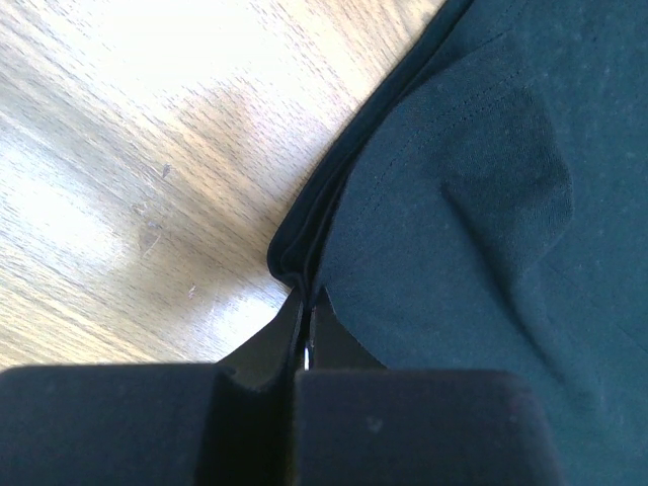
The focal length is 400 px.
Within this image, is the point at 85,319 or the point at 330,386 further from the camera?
the point at 85,319

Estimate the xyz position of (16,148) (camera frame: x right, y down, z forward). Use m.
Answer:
(-0.099, -0.032, 0.125)

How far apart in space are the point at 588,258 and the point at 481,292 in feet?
0.222

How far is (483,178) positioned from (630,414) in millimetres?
212

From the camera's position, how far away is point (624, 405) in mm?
256

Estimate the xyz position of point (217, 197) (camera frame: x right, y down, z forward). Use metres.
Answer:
(-0.041, -0.019, 0.147)

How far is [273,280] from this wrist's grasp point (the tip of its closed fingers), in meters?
0.022

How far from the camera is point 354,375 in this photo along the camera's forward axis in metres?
0.034

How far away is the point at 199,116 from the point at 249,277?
0.063 m

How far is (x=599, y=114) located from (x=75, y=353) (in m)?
0.247

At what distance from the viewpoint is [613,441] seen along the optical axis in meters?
0.263

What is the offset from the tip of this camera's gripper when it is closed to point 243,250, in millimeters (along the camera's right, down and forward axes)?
(-26, -18, 7)

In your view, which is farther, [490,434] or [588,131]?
[588,131]

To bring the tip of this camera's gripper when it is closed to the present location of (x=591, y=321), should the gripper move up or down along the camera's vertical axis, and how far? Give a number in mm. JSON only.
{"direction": "down", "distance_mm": 23}

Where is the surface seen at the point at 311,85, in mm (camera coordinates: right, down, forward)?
(-6, -59, 145)

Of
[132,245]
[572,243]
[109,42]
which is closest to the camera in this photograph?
[109,42]

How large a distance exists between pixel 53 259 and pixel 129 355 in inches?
1.82

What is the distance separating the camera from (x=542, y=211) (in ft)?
0.582

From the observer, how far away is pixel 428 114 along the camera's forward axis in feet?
0.518

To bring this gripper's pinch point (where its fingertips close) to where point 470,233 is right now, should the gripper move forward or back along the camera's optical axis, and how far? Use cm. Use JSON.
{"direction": "forward", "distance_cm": 3.1}

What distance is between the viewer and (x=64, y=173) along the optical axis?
13.1 centimetres

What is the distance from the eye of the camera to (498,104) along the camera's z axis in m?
0.163

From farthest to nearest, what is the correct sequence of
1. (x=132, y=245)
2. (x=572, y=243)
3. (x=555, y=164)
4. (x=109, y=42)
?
(x=572, y=243)
(x=555, y=164)
(x=132, y=245)
(x=109, y=42)

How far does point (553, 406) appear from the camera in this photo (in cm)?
24.0

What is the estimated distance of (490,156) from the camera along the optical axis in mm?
168

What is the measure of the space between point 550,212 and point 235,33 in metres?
0.152

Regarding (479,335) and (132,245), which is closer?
(132,245)
